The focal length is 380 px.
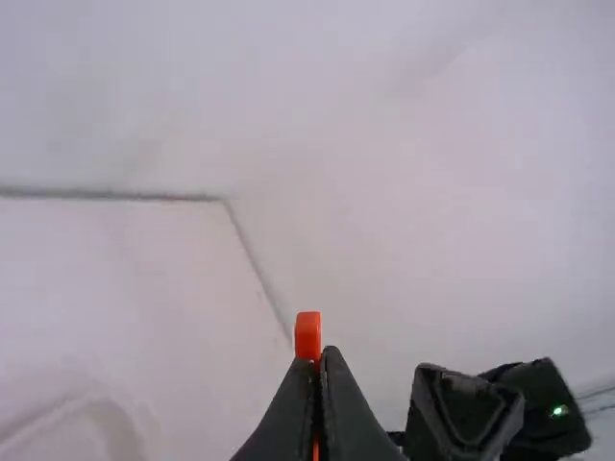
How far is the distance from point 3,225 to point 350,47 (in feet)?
1.83

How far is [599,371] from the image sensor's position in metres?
0.80

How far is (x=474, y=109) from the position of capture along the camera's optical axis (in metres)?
0.85

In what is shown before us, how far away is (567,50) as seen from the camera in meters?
0.79

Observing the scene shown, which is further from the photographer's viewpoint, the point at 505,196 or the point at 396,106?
the point at 396,106

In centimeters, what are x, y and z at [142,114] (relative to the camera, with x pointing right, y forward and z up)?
(-23.1, 49.8, 16.0)

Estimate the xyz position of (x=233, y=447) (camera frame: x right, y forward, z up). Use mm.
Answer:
(-142, 639, -366)

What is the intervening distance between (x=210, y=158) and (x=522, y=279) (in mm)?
723

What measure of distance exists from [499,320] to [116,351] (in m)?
0.77

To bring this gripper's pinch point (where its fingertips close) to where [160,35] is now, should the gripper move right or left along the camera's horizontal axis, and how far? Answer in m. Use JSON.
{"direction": "left", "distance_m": 0.161}

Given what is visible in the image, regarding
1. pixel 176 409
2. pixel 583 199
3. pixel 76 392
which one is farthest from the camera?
pixel 583 199

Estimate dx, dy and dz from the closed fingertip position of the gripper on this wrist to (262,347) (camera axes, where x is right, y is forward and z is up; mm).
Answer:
(-124, 776, -228)

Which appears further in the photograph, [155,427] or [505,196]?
[505,196]

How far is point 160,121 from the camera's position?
53.5 cm

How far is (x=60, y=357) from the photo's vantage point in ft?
1.48

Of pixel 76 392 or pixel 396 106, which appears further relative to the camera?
pixel 396 106

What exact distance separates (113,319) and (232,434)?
0.29 metres

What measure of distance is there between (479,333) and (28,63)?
2.999ft

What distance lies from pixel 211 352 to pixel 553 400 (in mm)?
568

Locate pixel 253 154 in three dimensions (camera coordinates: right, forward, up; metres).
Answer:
(-0.140, 0.839, 0.179)

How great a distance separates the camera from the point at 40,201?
0.53m

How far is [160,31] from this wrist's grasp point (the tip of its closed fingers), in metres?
0.41

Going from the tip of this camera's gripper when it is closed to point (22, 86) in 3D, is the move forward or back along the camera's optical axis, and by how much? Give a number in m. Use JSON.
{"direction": "forward", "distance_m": 0.264}

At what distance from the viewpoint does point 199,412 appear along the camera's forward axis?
1.992ft

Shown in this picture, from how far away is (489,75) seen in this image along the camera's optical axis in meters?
0.84

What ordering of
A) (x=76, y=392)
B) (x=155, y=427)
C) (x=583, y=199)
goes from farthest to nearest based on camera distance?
(x=583, y=199), (x=155, y=427), (x=76, y=392)

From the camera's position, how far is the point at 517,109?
825mm
